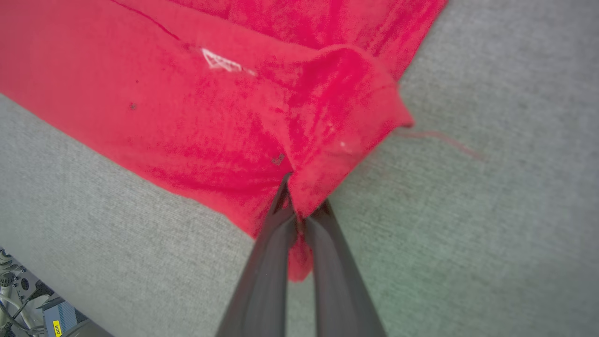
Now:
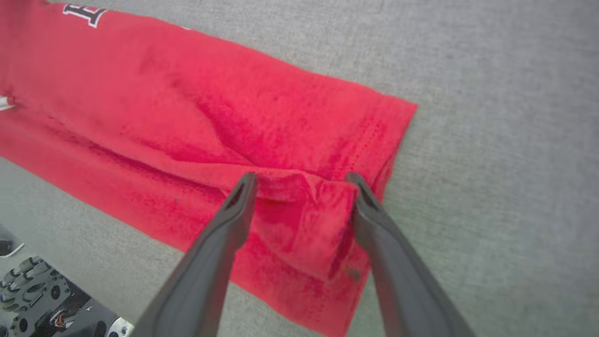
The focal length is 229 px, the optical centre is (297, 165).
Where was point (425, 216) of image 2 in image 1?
[440, 312]
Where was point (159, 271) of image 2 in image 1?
[134, 313]
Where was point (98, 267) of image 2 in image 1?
[72, 292]
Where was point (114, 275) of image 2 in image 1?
[89, 304]
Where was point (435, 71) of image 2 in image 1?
[497, 126]
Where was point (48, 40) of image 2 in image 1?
out of view
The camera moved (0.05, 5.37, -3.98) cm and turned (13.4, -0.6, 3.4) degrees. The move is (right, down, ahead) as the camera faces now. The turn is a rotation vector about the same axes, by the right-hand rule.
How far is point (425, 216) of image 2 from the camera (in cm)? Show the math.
Match in image 1: (440, 312)
Lens distortion: small
With the camera's turn undone = (440, 312) rotated by (-13.4, 0.6, -3.4) degrees = (486, 393)
Parallax in y = 393 - 216 = 177 px
Pixels from centre = 393 - 165 = 228 px
Depth = (focal length * move down - pixels from centre * move ahead) / parallax = (229 * 5.37 - 228 * (-3.98)) / 177 = (1229.73 - (-907.44)) / 177 = 2137.17 / 177 = 12.1 cm
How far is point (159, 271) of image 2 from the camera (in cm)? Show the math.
Match in image 1: (134, 313)
Lens distortion: too large to triangulate
Estimated depth ~ 14.9 cm
